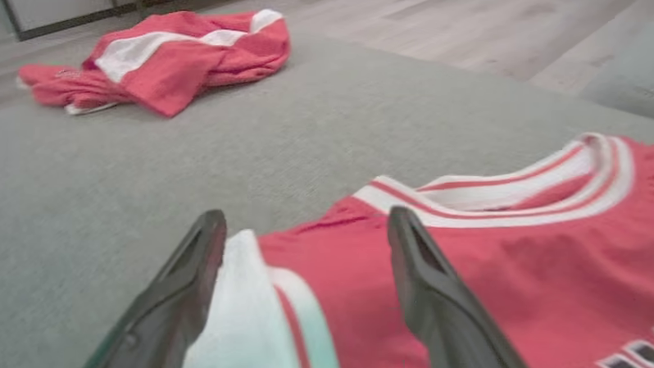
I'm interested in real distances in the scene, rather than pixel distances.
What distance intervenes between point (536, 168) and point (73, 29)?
219.7 cm

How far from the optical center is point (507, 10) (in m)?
1.753

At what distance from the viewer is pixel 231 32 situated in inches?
15.86

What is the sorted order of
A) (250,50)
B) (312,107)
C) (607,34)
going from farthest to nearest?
(607,34)
(250,50)
(312,107)

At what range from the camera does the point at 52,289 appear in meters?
0.201

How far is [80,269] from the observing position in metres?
0.209

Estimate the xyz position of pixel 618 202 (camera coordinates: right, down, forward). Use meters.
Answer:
(0.138, 0.009, 0.197)

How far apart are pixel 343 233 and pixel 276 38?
0.899 feet

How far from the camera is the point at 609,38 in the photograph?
1.457m

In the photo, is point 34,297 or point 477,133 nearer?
point 34,297

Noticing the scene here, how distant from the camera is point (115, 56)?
346mm

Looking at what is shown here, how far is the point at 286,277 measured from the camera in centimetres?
15.8

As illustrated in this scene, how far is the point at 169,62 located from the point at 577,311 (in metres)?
0.329

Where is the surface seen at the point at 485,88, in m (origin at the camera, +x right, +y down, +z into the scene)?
(0.135, -0.082, 0.355)

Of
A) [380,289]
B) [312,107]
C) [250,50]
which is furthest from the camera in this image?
[250,50]

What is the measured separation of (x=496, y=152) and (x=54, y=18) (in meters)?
2.184

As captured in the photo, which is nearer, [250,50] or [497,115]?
[497,115]

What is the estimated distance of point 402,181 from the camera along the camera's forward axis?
0.791 feet

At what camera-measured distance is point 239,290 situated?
15.2cm

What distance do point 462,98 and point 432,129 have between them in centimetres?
6.5

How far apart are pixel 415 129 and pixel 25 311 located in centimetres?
25.8

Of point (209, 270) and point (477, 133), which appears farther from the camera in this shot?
point (477, 133)

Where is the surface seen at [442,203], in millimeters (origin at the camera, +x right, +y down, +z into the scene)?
(61, 11, 217)
